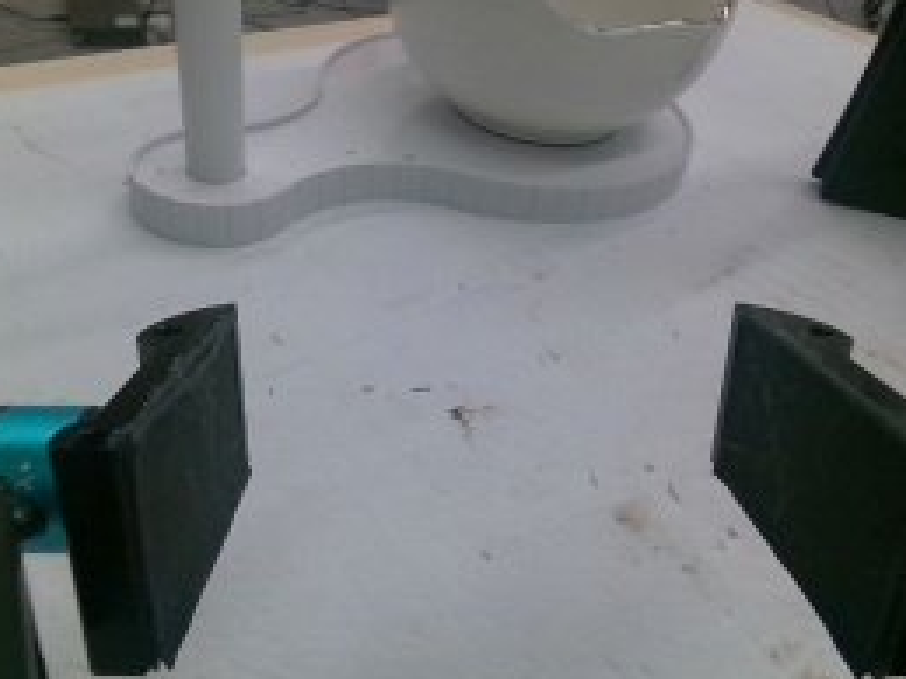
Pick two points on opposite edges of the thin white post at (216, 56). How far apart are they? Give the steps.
Physical span ~ 1.8 cm
Edge pixels: (178, 58), (238, 56)
Span in the image = sqrt((238 - 178)**2 + (58 - 56)**2) = 60 px
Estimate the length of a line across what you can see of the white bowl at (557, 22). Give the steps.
Physical span ~ 11.8 cm
Edge pixels: (400, 36), (718, 36)
Span in the image = 718 - 400 = 318 px
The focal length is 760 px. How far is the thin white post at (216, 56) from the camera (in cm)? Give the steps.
Distance = focal length * physical span / span in the image = 760 * 1.8 / 60 = 22.8 cm
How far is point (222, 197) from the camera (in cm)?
25.3
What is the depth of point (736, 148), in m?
0.37
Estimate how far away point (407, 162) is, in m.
0.29
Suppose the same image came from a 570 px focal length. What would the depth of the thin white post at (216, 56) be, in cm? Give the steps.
Distance = focal length * physical span / span in the image = 570 * 1.8 / 60 = 17.1 cm
